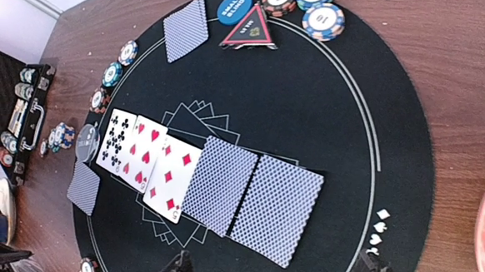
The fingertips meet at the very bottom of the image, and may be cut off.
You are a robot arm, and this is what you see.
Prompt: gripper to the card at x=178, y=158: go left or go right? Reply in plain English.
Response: From the hand's current position, the card at x=178, y=158 is to the left.

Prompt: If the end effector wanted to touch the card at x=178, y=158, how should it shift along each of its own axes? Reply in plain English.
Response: The TCP reaches the card at x=178, y=158 after a tool-frame translation of 10.2 cm left, 7.0 cm down and 18.9 cm forward.

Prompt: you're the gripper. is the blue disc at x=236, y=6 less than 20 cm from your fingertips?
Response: no

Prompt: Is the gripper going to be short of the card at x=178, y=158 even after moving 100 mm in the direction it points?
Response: yes

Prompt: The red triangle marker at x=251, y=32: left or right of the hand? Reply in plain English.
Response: The lateral correction needed for the red triangle marker at x=251, y=32 is to the left.

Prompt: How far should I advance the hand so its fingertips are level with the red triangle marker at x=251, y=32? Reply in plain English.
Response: Along the tool axis, the red triangle marker at x=251, y=32 sits beyond the tool tip by 24.4 cm.

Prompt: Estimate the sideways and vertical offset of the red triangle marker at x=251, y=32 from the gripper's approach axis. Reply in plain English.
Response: The sideways and vertical offset from the gripper's axis to the red triangle marker at x=251, y=32 is 2.4 cm left and 5.3 cm up.

